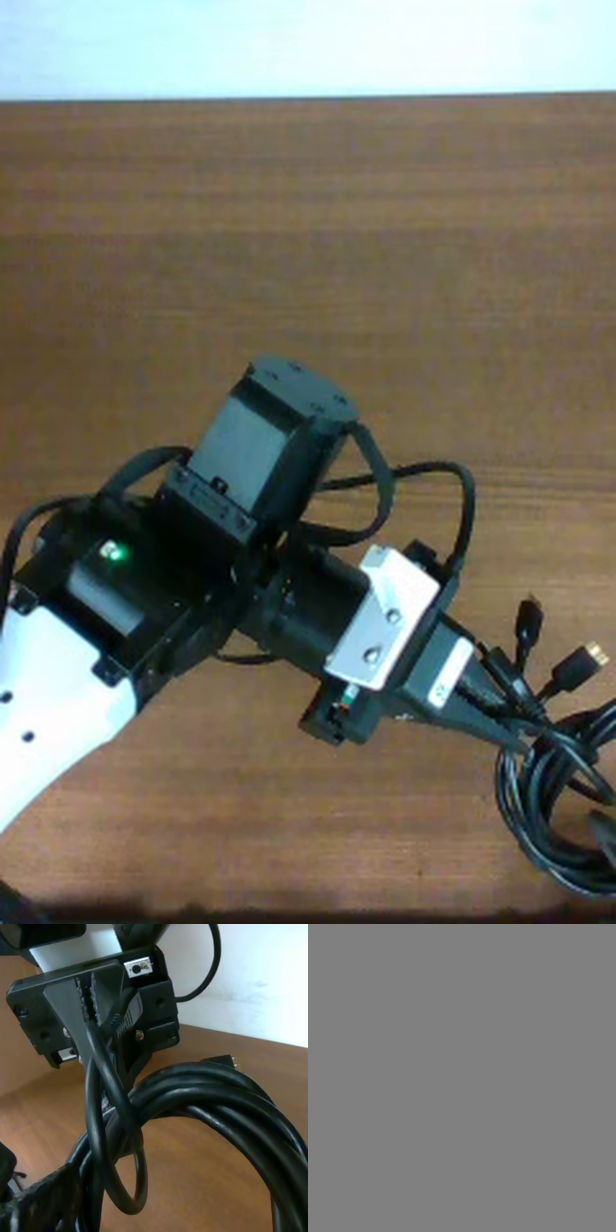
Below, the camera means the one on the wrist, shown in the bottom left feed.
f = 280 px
If I'm looking through this camera, how far away is the surface at (x=13, y=1157)? ~17.2 inches
Quick one: depth of the surface at (x=256, y=1158)? ~3.2 inches
Find the depth of the surface at (x=134, y=1030). ~7.6 inches
How far is the surface at (x=84, y=1164) from where the picture was taken? ~3.9 inches
